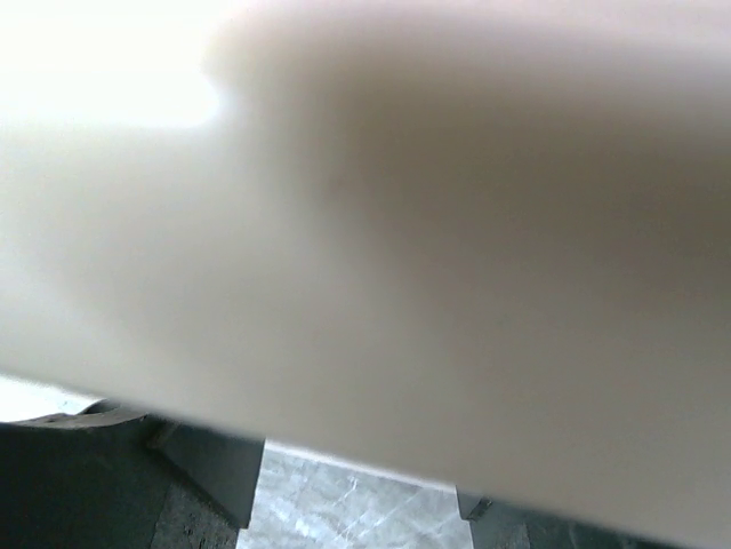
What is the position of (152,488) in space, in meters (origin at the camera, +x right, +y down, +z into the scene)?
(-0.032, 0.032, 0.065)

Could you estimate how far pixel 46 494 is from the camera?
4.9cm

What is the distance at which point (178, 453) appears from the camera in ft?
0.238

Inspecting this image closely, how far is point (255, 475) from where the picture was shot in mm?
116

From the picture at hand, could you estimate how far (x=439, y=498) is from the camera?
0.215 m

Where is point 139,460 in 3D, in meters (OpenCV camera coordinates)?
(-0.032, 0.026, 0.061)

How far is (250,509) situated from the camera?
0.112m

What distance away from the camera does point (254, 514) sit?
21.2 cm

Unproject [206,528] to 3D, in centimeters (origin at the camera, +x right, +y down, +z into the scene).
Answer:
(-3.2, 4.9, 8.6)

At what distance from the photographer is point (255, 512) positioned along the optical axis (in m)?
0.212

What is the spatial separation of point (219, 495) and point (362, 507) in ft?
0.468

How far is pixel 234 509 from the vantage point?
9.9 cm

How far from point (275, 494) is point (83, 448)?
188 millimetres

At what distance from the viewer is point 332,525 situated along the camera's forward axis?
0.210 metres
